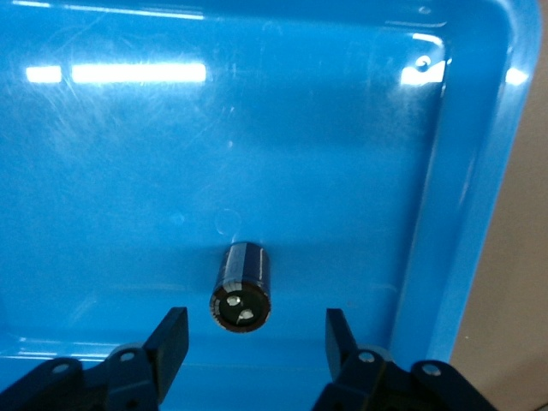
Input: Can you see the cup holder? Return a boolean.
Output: false
Input: At which pixel can you see a capacitor, and how far away, in centimeters?
Output: x=241, y=287, 16 cm
